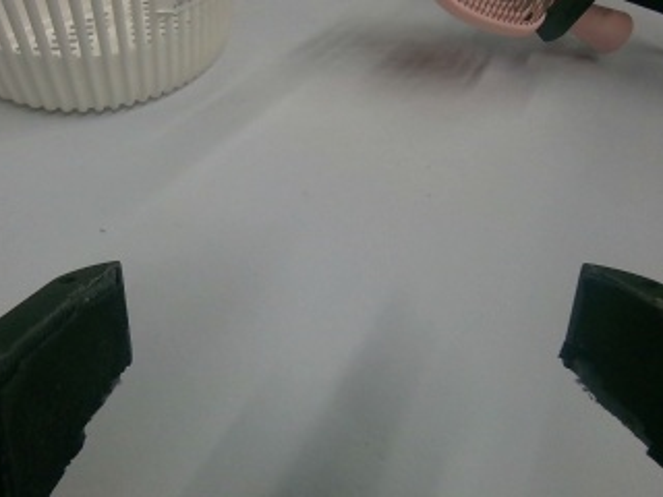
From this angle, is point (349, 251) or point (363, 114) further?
point (363, 114)

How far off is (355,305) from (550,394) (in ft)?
0.257

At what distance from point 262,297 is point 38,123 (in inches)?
5.60

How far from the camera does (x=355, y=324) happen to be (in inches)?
6.78

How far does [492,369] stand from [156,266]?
13.4 centimetres

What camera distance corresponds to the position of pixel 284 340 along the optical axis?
16.2 centimetres

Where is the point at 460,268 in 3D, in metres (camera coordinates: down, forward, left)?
(0.009, 0.201, -0.057)

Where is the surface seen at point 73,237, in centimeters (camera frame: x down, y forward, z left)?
(-0.4, 17.1, 10.2)

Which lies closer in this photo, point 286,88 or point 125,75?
point 125,75

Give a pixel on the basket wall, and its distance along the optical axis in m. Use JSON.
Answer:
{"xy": [63, 54], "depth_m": 0.185}

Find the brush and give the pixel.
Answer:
(502, 15)

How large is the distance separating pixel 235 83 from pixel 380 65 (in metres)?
0.103

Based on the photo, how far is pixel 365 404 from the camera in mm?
153

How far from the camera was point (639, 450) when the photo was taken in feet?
0.531

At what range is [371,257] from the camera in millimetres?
195

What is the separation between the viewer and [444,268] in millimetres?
199

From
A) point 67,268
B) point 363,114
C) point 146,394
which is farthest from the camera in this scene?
point 363,114

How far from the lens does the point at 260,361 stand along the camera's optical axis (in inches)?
6.09

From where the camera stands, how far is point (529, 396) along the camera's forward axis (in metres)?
0.167
